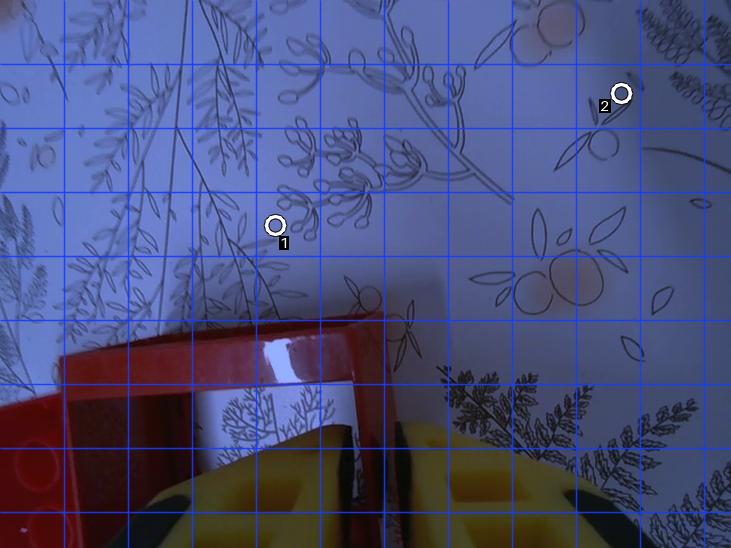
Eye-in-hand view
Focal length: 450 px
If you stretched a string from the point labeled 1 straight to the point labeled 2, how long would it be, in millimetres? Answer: About 86 mm apart.
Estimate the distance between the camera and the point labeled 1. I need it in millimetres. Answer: 115 mm.
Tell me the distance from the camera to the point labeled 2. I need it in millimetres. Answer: I'd estimate 98 mm.
